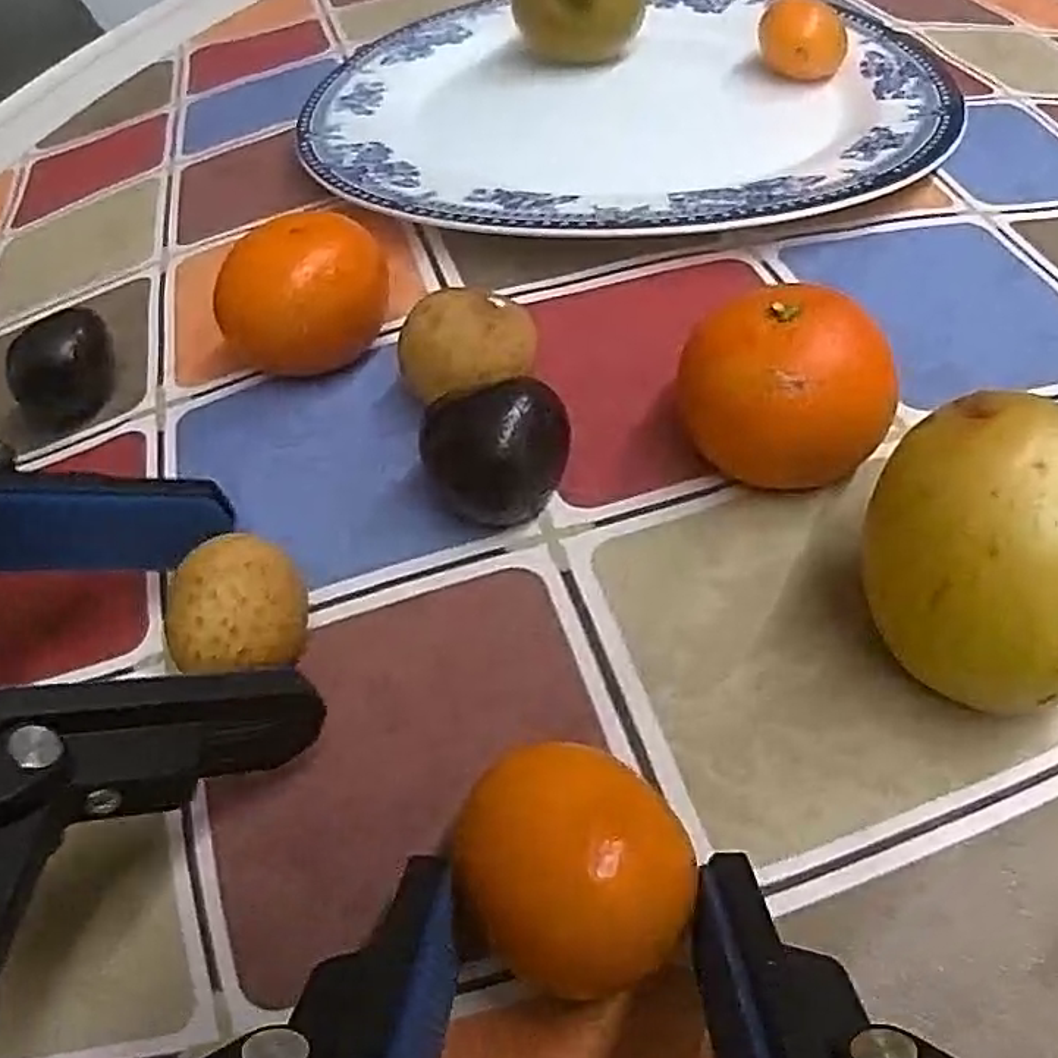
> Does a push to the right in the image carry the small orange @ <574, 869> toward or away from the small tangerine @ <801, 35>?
toward
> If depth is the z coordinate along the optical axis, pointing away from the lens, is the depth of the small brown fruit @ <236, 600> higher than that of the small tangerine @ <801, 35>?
no
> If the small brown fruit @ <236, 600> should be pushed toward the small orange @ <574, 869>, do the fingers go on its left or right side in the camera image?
left
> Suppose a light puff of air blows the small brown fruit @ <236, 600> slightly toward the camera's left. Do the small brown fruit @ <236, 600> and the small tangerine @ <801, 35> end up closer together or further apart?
further apart
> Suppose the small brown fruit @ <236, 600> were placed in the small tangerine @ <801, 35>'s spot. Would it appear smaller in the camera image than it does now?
yes
